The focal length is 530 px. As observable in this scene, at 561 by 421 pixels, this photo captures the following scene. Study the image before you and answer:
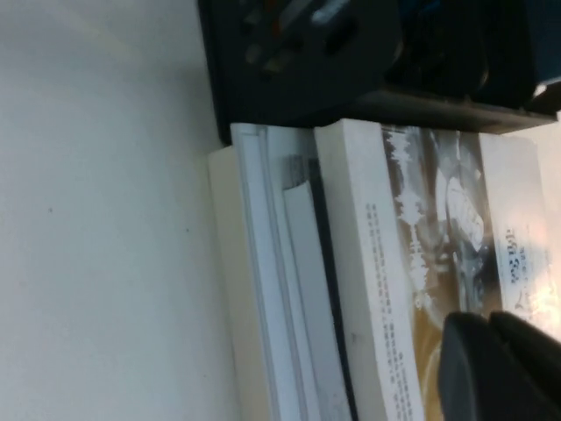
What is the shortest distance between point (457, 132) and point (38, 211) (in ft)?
0.709

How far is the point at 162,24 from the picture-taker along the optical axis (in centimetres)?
24.5

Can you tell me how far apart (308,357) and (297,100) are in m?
0.108

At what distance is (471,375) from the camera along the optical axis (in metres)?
0.087

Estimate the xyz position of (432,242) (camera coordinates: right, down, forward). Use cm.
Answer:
(7.5, 1.2, 25.8)

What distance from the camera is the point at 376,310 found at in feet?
0.711

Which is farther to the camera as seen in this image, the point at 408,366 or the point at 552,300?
the point at 552,300

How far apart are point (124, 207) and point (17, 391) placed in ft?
0.252

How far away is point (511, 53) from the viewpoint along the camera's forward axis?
32.7cm

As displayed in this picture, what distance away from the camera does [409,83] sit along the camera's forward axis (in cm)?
28.5

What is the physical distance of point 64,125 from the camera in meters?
0.203

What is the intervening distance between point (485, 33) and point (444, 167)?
11.7 centimetres

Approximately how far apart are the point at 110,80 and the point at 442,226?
0.170 meters

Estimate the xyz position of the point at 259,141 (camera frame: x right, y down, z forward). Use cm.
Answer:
(-0.8, -3.1, 21.8)

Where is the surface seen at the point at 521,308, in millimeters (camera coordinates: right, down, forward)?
(147, 54, 321)

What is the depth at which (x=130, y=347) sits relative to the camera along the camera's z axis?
0.679 feet

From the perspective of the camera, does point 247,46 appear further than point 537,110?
No

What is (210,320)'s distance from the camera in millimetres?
236

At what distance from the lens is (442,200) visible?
27.0 centimetres

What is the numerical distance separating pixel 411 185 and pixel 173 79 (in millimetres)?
121

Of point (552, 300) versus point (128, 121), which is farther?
point (552, 300)
